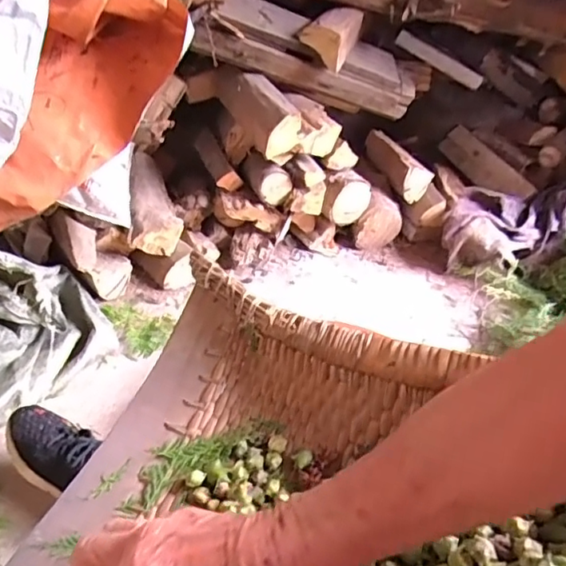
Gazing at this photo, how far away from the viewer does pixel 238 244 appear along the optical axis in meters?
1.143

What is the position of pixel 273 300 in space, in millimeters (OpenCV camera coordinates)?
(-19, 37, 1143)

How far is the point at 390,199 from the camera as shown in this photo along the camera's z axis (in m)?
1.238

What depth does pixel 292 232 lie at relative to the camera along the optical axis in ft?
4.028

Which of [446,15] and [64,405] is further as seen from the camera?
[446,15]

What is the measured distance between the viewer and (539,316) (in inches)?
39.68

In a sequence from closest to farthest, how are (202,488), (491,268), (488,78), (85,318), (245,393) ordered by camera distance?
(202,488) → (245,393) → (85,318) → (491,268) → (488,78)

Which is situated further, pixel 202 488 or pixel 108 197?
pixel 108 197

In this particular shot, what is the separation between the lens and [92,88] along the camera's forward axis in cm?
88.8

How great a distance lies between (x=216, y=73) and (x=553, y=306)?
78.6 centimetres

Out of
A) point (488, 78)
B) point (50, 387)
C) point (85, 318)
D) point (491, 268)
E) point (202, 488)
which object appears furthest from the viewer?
point (488, 78)

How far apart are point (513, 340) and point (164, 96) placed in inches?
32.83

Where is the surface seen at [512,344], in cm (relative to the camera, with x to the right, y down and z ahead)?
(41.4, 11.2, 100.5)

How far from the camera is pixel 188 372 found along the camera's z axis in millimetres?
481

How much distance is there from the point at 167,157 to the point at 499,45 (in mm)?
883

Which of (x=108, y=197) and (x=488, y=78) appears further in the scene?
(x=488, y=78)

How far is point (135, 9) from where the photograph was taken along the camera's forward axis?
80.2cm

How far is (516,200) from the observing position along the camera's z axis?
123.4 centimetres

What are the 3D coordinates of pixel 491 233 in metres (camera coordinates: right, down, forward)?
(0.437, -0.103, 1.168)

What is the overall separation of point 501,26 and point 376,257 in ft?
1.943

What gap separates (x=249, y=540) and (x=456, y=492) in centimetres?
10.7

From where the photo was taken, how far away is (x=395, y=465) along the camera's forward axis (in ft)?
0.920

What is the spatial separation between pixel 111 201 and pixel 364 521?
0.774 metres
